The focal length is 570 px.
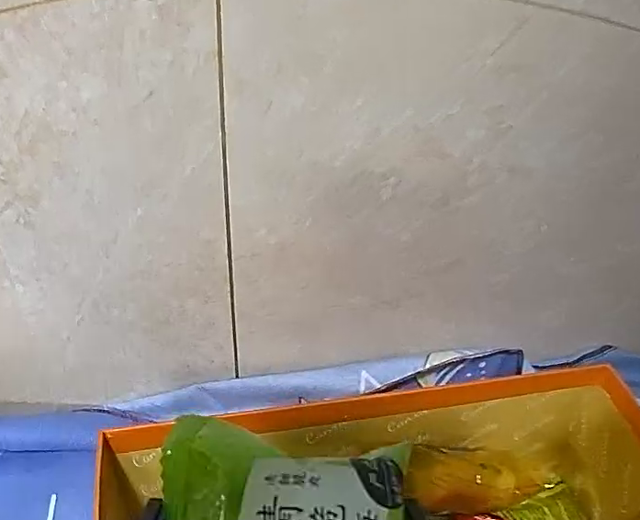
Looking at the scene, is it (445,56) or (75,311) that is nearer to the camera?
(445,56)

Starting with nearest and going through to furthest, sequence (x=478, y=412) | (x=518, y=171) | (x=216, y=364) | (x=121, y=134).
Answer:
1. (x=121, y=134)
2. (x=478, y=412)
3. (x=518, y=171)
4. (x=216, y=364)

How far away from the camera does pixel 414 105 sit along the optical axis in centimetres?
34.0

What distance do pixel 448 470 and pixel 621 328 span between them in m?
0.265

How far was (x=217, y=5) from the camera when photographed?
288mm

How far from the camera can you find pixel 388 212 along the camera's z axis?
1.243 ft

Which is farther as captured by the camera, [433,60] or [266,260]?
[266,260]

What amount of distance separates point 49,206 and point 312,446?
0.224 meters

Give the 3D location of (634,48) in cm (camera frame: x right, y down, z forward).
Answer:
(21.7, -15.8, 33.3)

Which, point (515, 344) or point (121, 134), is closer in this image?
point (121, 134)

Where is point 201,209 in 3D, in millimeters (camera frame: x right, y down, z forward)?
(-74, -33, 355)

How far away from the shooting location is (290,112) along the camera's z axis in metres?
0.331

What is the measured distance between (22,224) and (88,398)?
0.164 m

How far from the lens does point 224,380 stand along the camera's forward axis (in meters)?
0.434

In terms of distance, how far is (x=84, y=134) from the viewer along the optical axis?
31.2 centimetres

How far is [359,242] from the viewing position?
38.8 centimetres

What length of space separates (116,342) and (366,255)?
19.3 cm

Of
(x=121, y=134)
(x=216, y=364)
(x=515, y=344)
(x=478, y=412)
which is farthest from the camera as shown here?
(x=515, y=344)

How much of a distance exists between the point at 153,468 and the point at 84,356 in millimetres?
134

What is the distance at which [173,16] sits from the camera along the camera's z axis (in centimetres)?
28.6

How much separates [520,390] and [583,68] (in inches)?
8.71

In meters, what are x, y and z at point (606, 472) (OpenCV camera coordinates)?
(0.208, 0.141, 0.346)

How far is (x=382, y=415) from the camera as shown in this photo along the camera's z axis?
0.328 meters
